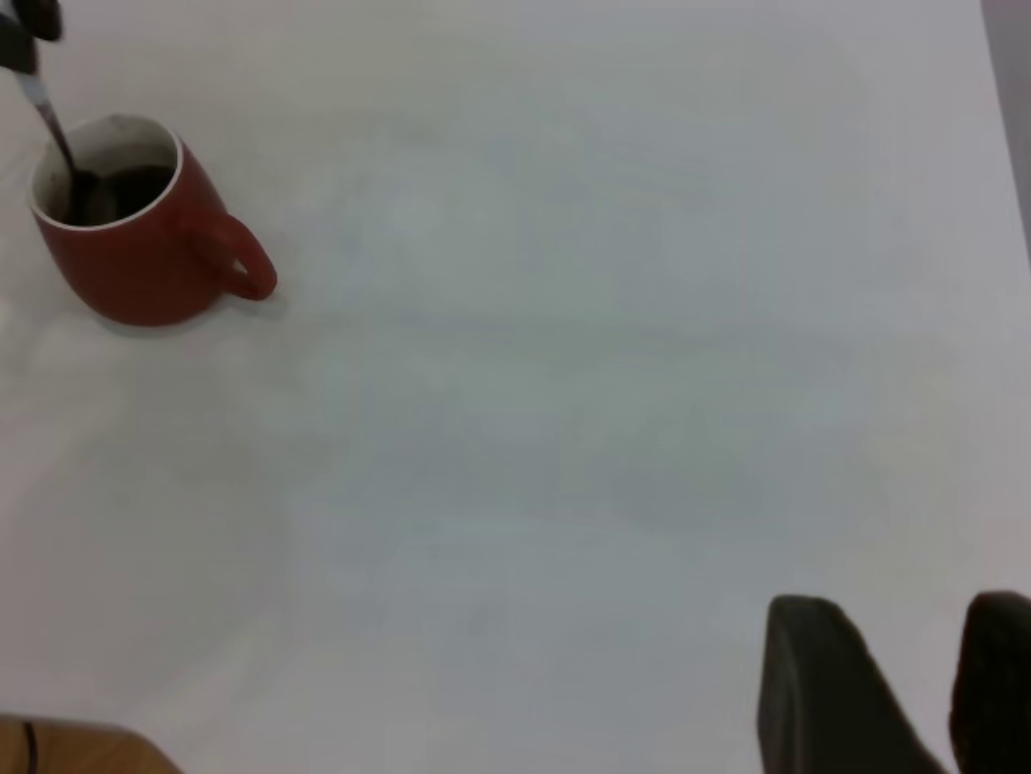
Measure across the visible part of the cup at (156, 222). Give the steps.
Real span ~ 9.9 cm
Edge pixels: (71, 287), (210, 182)
Span in the image = sqrt((210 - 71)**2 + (287 - 182)**2) = 174 px
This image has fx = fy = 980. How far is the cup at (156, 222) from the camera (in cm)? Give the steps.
Depth = focal length * real span / span in the image = 980 * 9.9 / 174 = 55.8 cm
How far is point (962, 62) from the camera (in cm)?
67.4
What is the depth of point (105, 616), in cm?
49.0
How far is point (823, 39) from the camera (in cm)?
68.7
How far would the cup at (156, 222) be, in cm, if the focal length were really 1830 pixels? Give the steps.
Depth = focal length * real span / span in the image = 1830 * 9.9 / 174 = 104.1 cm
